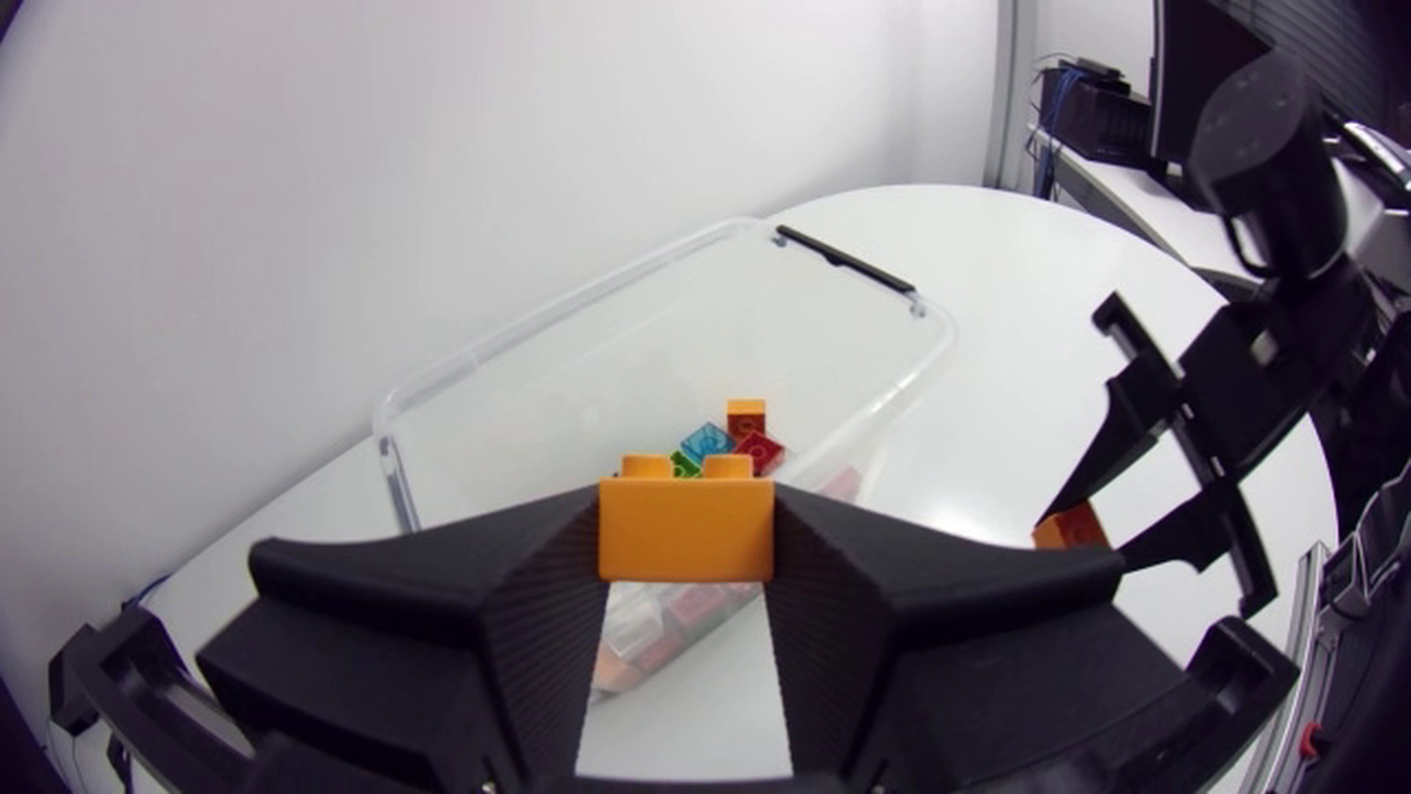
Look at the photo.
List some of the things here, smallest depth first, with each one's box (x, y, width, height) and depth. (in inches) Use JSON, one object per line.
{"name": "clear plastic bin", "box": [375, 221, 580, 461], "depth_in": 13.6}
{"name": "red toy brick", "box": [734, 432, 51, 44], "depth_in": 15.0}
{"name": "blue toy brick", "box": [681, 423, 53, 42], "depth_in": 15.7}

